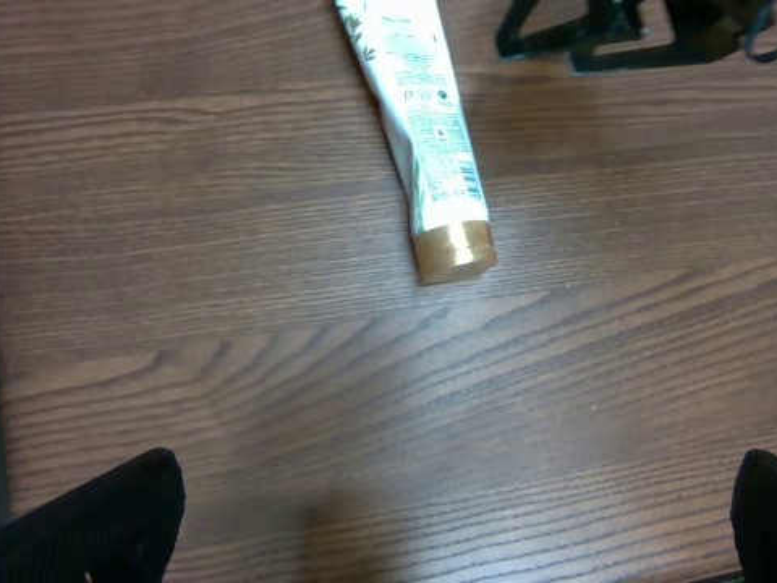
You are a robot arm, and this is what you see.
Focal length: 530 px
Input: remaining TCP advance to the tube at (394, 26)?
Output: 30.0 cm
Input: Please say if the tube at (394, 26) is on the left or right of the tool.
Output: left
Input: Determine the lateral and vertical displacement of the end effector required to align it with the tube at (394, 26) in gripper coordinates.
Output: left 3.5 cm; up 7.8 cm
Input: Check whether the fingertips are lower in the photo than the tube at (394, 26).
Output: yes
